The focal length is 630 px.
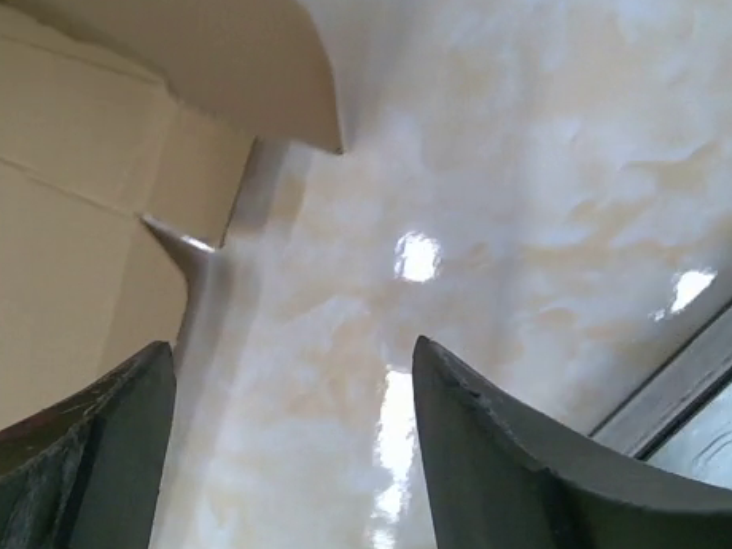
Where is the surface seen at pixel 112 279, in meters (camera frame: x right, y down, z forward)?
(-0.116, 0.002, 0.275)

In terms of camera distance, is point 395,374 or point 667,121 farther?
point 395,374

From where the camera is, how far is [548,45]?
224mm

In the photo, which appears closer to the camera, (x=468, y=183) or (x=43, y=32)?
(x=468, y=183)

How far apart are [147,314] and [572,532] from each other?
23.7 cm

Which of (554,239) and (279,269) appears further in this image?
(279,269)

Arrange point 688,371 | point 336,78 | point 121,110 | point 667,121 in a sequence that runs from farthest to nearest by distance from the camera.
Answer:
point 121,110, point 336,78, point 667,121, point 688,371

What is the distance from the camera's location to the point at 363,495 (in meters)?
0.251

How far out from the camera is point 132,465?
0.351 ft

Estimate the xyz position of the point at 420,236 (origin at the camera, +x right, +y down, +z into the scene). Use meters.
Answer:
(0.020, -0.014, 0.239)

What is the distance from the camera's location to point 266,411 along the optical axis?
0.260 meters

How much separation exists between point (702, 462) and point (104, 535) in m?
0.155

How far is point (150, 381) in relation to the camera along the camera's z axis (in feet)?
0.393

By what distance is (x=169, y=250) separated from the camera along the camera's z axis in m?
0.269

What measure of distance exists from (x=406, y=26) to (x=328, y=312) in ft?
0.375

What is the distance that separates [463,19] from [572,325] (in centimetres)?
11.7

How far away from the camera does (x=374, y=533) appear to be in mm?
251

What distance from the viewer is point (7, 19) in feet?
0.936

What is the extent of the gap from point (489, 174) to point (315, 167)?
0.221 feet

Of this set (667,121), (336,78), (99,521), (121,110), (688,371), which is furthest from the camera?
(121,110)

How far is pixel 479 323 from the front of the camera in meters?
0.236

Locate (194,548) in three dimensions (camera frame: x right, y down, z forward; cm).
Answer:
(-7.7, 12.3, 27.3)

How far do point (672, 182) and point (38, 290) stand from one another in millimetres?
272
